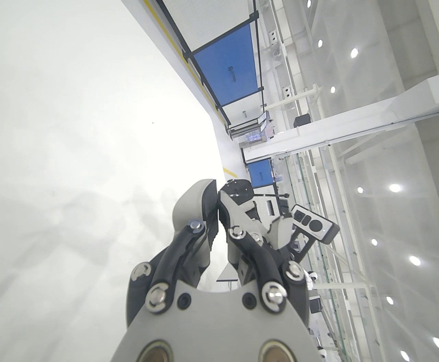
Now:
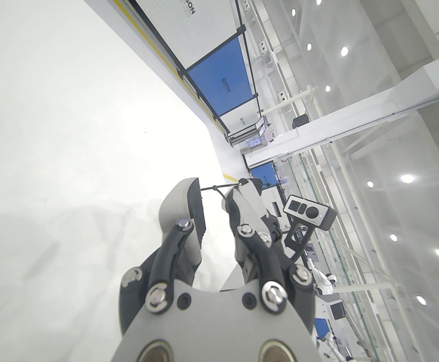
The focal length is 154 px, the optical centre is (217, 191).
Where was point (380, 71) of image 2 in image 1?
[386, 79]
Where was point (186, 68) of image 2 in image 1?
[192, 50]
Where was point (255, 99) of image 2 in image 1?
[260, 93]
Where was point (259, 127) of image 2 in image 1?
[260, 122]
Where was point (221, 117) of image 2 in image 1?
[224, 107]
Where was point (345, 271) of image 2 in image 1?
[325, 269]
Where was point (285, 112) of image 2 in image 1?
[288, 109]
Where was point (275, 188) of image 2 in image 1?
[271, 186]
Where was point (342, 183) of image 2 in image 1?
[334, 186]
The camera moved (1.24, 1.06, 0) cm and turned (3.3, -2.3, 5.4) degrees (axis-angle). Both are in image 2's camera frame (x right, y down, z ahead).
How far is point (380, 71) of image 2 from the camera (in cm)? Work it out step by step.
In image 1: (386, 79)
Lens distortion: too large to triangulate
Depth ≈ 284.2 cm
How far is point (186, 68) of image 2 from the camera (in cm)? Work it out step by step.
In image 1: (192, 50)
Lens distortion: small
Corrected for the turn = (192, 50) rotated by (-3.3, 2.3, -5.4) degrees = (187, 69)
Disparity in x = 187 − 186 = 1 px, too small to triangulate
Depth ≈ 198.8 cm
